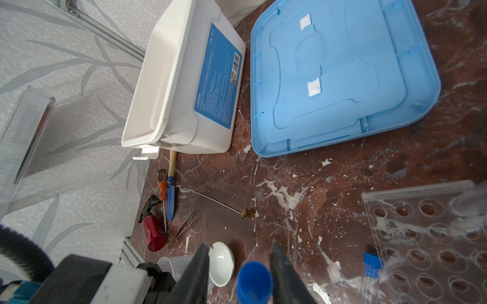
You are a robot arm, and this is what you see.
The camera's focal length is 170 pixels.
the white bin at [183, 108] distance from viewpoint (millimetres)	295
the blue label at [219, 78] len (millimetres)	181
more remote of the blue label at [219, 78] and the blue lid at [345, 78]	blue label
